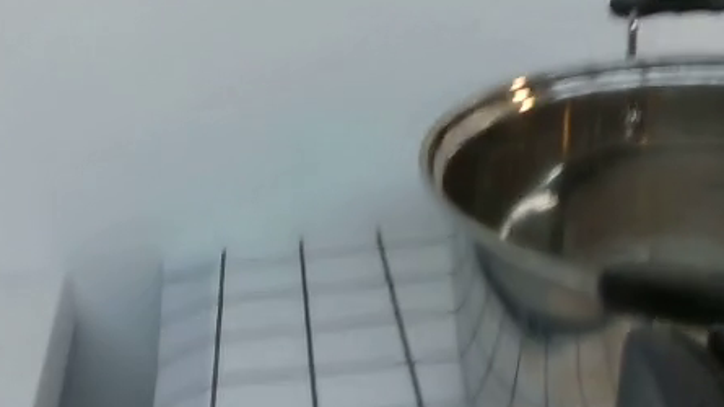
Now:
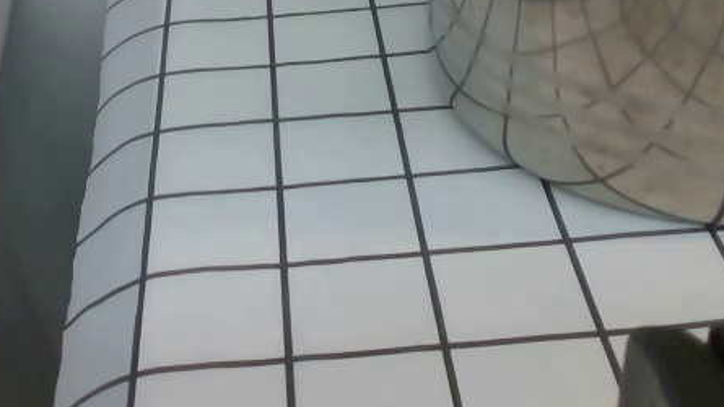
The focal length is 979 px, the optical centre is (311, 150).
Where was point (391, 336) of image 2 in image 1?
out of view
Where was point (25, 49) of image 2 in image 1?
[77, 397]
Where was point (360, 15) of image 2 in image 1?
[396, 364]
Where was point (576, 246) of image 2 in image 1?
out of view
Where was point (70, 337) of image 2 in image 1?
out of view
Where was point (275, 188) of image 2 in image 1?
out of view
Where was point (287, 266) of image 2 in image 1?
out of view
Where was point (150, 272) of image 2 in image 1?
out of view
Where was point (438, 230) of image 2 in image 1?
out of view
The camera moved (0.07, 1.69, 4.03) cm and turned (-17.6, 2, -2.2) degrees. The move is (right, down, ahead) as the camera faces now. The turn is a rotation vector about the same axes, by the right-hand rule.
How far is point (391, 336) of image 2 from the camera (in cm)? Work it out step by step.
In image 1: out of view, so can't triangulate
Depth by eye ≈ 31.2 cm
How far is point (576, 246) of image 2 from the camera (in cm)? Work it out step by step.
In image 1: out of view, so can't triangulate
Depth by eye ≈ 33.5 cm
